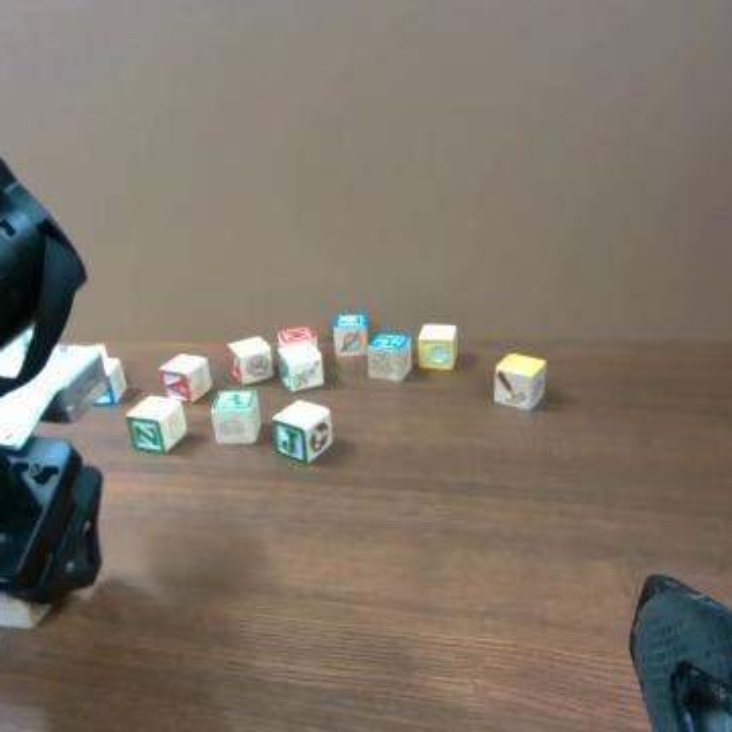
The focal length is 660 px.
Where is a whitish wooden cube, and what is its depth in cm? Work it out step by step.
Location: (301, 423)
Edges: (273, 432), (332, 432)
Apparent span = 332 - 273 = 59 px
Actual span ~ 4.2 cm
Depth = focal length * actual span / apparent span = 660 * 4.2 / 59 = 47.0 cm
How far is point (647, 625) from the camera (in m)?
0.09
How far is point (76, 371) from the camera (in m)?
0.34
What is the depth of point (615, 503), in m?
0.40
